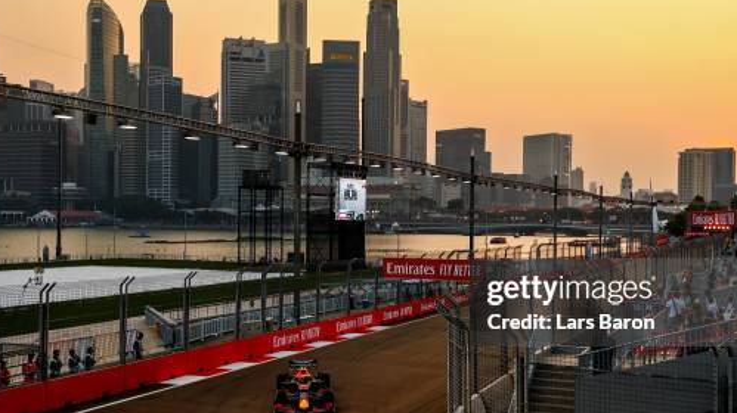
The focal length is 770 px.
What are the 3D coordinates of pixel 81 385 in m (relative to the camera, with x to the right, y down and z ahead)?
(-6.48, 4.06, 17.54)

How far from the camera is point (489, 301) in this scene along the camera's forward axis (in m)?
19.1

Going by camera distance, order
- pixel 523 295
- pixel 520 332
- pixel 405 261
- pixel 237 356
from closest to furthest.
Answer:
pixel 520 332 → pixel 523 295 → pixel 237 356 → pixel 405 261

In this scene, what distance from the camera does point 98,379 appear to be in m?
17.9

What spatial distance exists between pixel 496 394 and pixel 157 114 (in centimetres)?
2411

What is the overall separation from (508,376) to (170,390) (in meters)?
9.07

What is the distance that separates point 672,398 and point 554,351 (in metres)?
6.01

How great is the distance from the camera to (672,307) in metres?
15.7

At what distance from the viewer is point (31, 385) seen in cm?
1637

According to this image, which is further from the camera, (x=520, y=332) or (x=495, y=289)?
(x=495, y=289)

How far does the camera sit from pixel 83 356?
20063mm

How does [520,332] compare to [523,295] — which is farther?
[523,295]

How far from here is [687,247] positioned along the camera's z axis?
24336 millimetres

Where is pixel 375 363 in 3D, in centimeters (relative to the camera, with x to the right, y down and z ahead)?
(22, 462, 2256)

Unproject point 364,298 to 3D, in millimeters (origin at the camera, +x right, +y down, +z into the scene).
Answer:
(-187, 3963, 33021)

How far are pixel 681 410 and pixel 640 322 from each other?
22.6 feet

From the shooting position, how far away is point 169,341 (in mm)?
23354

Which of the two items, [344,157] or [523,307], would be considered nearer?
[523,307]

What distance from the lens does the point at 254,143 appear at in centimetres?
3626

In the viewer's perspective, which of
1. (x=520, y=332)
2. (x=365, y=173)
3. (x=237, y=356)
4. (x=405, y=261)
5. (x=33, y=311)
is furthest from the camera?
(x=365, y=173)

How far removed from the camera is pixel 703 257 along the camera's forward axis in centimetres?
2561

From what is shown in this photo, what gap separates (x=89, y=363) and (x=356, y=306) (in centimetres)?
1565

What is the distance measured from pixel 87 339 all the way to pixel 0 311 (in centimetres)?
1607
